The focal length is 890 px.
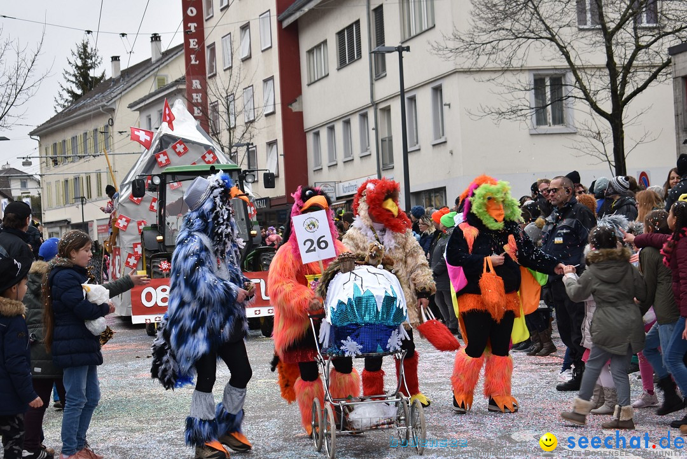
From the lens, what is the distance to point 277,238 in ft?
53.1

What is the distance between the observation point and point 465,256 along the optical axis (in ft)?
25.7

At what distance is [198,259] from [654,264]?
356cm

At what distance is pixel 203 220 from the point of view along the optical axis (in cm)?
659

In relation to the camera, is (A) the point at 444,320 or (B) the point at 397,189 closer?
(B) the point at 397,189

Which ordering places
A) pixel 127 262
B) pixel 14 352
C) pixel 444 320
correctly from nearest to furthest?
pixel 14 352
pixel 444 320
pixel 127 262

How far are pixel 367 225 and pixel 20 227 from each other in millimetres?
3754

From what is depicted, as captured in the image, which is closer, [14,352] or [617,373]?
[14,352]

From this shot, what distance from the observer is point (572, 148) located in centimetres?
2458

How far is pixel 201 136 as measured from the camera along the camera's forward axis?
1911 centimetres

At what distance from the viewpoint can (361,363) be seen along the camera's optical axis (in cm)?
1095

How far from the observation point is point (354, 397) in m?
6.80

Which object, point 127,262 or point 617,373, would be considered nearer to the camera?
point 617,373

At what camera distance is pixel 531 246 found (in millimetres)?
7957

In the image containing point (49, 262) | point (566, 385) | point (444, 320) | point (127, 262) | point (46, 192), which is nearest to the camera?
point (49, 262)

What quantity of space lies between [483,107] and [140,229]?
10922 mm

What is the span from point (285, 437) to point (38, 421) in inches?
75.5

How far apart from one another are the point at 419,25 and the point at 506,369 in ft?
65.9

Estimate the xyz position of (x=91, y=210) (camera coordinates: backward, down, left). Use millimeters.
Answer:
(-62875, -1331, 17892)

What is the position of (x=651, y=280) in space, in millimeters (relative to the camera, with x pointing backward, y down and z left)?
(-6996, 404, -2428)

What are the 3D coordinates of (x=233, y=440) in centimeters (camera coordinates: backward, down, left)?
(-670, 160, 83)

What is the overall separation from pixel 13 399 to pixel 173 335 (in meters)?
1.25

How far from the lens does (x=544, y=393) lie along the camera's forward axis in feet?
28.3
